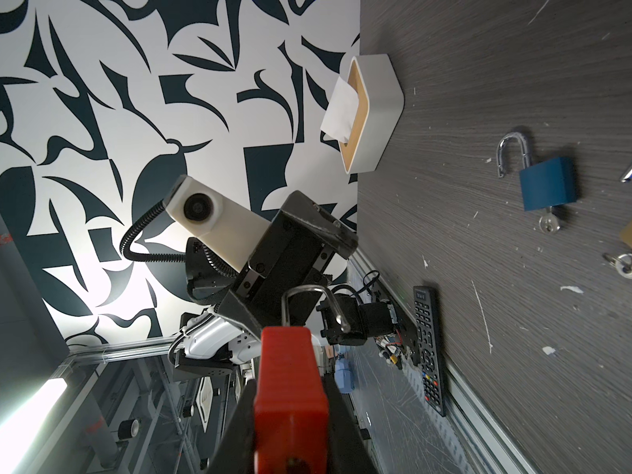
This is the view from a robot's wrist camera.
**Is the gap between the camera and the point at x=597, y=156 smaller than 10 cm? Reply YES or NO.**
NO

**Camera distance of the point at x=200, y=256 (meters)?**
~0.272 m

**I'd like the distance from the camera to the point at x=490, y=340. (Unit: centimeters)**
~32.3 cm

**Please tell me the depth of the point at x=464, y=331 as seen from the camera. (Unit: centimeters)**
~36.6 cm

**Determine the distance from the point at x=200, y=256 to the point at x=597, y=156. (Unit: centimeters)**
~33.7 cm

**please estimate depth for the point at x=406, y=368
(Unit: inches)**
~20.6 in

